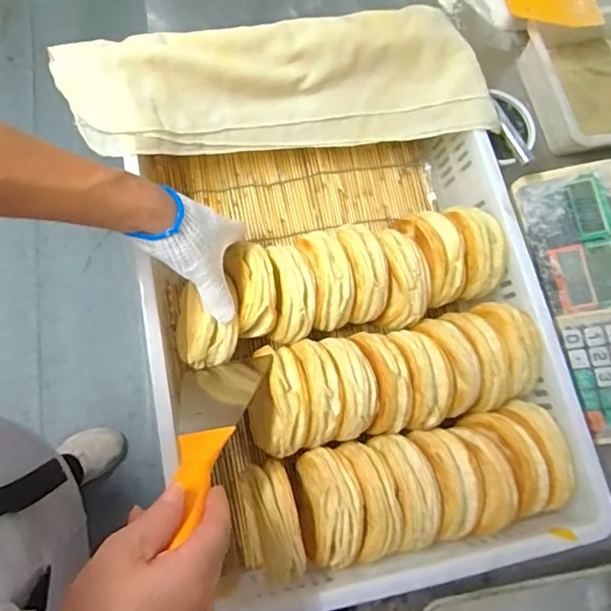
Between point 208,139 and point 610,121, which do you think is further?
point 610,121

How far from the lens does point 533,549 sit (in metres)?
0.549

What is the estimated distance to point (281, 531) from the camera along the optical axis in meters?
0.520

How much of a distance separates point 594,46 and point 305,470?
0.764 meters

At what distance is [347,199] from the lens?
0.711m

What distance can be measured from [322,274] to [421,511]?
9.64 inches

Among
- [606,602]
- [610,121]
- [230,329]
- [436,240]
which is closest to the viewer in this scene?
[230,329]

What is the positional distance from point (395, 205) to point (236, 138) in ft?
0.754

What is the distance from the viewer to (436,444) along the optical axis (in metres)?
0.577

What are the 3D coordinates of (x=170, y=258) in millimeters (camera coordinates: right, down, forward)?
(-122, -43, 476)

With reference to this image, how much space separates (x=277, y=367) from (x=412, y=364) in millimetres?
138

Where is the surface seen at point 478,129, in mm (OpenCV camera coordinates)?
(202, -210, 646)

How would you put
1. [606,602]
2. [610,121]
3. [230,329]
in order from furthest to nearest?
[610,121] → [606,602] → [230,329]

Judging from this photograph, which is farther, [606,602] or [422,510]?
[606,602]

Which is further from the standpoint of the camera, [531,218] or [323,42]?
[531,218]

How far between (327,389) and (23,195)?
0.326 meters

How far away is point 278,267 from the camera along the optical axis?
1.894 feet

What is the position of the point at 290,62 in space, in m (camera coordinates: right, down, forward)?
(-0.018, -0.291, 0.625)

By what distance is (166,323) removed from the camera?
2.057 ft

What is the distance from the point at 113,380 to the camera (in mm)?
1389

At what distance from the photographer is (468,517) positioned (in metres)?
0.572

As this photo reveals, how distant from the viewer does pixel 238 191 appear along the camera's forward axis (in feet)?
2.223

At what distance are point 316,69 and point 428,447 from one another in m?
0.442
